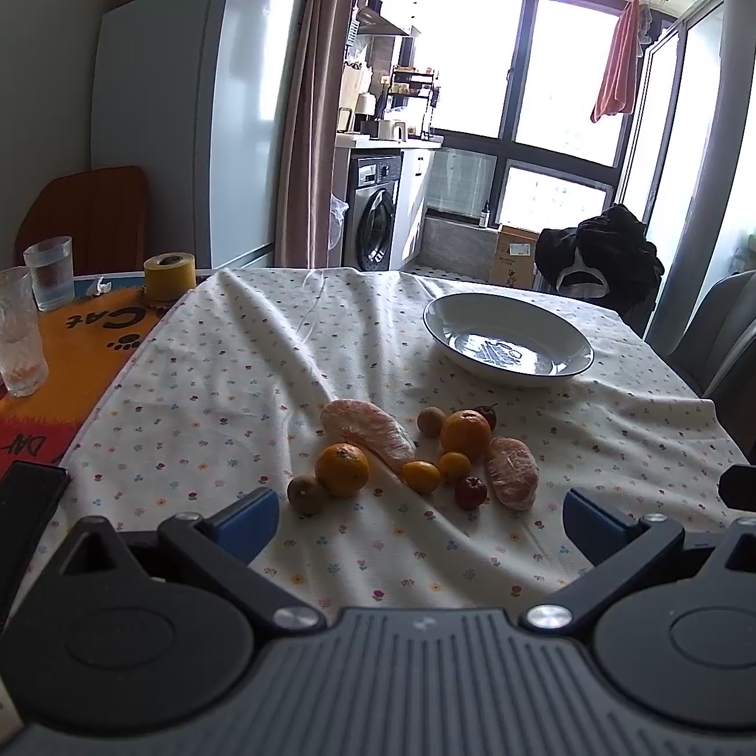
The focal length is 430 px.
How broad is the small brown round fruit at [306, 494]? 29 millimeters.
